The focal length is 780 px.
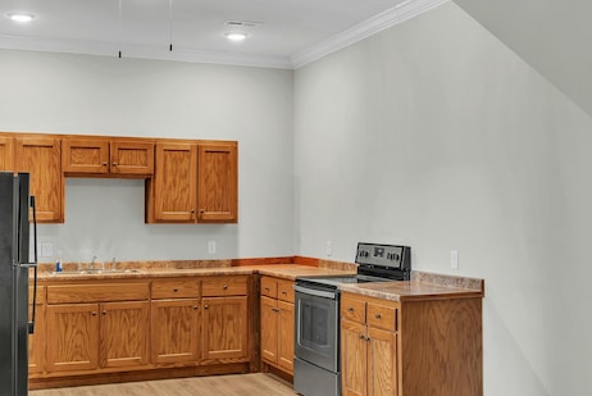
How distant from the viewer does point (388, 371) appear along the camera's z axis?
458cm

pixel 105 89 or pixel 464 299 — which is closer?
pixel 464 299

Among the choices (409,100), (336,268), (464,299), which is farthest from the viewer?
(336,268)

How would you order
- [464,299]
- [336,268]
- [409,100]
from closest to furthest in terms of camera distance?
[464,299], [409,100], [336,268]

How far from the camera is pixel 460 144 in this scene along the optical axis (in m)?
4.94

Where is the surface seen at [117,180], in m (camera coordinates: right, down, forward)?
(-1.55, -0.15, 6.70)

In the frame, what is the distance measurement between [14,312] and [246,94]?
11.0ft

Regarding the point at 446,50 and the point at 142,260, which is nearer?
the point at 446,50

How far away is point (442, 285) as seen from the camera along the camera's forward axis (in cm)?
503

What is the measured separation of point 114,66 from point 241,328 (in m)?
2.50

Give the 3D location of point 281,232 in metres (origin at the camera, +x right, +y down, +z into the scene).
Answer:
(-0.14, 0.32, 7.26)

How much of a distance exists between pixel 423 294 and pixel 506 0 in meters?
3.25

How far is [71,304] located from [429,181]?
2.88 m

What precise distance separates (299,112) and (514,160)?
309 cm

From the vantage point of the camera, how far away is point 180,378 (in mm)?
6367

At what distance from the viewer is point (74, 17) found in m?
5.72

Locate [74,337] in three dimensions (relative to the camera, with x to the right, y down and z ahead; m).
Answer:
(-1.71, 1.08, 5.98)

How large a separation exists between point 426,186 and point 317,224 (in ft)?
5.73

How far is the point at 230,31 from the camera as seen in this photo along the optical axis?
617 centimetres

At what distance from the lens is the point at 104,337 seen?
6.07m

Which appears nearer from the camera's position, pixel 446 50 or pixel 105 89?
pixel 446 50

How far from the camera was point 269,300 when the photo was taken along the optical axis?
6.40m

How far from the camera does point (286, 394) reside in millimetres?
5828
